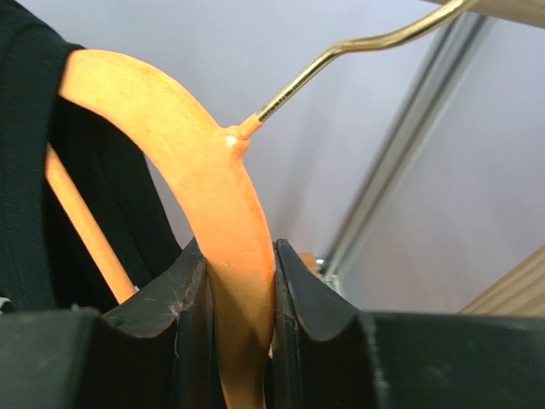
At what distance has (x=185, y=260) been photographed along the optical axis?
0.385 feet

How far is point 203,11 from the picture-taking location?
0.358 m

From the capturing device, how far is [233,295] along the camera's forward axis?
121 mm

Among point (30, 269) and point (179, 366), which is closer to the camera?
point (179, 366)

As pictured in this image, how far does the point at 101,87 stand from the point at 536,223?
1.129ft

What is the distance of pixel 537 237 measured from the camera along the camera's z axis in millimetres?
335

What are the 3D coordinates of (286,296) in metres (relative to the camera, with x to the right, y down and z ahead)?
(0.003, 0.021, 0.096)

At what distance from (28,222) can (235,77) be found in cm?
31.4

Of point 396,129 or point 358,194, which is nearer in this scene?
point 396,129

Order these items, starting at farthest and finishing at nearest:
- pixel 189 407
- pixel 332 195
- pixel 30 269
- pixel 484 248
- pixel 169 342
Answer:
pixel 332 195 → pixel 484 248 → pixel 30 269 → pixel 189 407 → pixel 169 342

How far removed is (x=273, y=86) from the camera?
1.423 ft

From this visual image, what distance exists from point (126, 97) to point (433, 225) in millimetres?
420

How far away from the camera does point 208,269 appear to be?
11.9 centimetres

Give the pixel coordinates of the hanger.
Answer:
(202, 174)

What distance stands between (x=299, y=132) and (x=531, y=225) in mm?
253

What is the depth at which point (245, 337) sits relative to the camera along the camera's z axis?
0.125 metres

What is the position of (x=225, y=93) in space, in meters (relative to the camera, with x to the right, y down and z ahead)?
(-0.051, -0.117, 0.430)

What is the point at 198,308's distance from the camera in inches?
3.75
